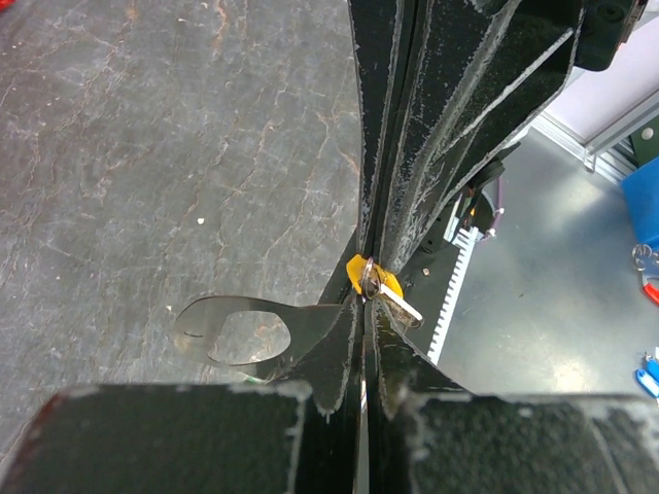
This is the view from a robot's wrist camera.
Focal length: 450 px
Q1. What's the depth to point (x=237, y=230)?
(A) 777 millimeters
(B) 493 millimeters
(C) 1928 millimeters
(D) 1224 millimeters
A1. B

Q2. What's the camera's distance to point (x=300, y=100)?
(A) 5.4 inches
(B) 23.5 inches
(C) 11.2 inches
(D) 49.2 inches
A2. B

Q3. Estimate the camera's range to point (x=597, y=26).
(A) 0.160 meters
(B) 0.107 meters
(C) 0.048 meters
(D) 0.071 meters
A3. B

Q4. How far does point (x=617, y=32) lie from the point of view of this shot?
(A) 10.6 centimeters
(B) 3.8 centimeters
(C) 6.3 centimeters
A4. A

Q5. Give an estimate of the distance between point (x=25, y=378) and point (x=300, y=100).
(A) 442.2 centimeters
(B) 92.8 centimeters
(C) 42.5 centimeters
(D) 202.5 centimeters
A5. C

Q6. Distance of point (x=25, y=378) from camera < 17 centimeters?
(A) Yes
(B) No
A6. B

